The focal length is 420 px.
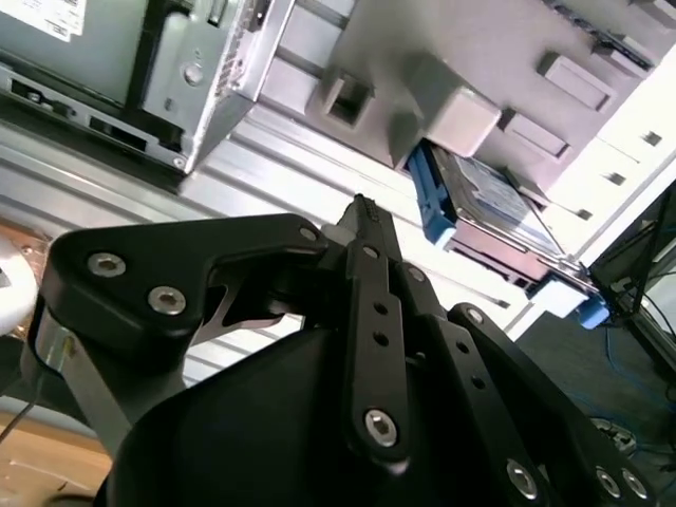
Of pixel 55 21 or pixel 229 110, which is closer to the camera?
pixel 55 21

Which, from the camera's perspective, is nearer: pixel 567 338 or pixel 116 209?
pixel 116 209

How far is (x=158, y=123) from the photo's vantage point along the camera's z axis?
0.185m

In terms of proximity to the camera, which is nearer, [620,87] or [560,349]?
[620,87]

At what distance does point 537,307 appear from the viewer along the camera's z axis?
442mm

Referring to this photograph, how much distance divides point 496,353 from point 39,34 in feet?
0.711

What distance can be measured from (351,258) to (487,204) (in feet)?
0.568

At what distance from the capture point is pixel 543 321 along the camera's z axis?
150.4cm

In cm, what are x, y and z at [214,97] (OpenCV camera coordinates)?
(-5.3, -6.7, 18.1)

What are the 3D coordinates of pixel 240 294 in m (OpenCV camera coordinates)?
(-0.024, 0.011, 0.104)

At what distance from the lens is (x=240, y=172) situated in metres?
0.375

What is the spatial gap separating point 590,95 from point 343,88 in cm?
18.7

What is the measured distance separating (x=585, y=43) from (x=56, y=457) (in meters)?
1.089

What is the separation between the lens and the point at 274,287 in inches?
4.31

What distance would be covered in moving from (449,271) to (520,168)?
12.2 cm

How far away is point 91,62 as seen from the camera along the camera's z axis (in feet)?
0.595

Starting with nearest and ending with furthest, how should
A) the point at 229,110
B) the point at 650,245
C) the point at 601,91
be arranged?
the point at 229,110 < the point at 601,91 < the point at 650,245

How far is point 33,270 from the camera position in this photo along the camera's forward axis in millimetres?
427

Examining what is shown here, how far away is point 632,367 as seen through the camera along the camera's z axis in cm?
160.6

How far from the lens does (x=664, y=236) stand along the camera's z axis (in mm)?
1113

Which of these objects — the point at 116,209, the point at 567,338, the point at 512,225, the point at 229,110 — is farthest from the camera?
the point at 567,338

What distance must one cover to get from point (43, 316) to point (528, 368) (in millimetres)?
106

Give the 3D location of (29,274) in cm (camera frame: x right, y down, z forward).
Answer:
(-30.9, 2.3, 41.5)
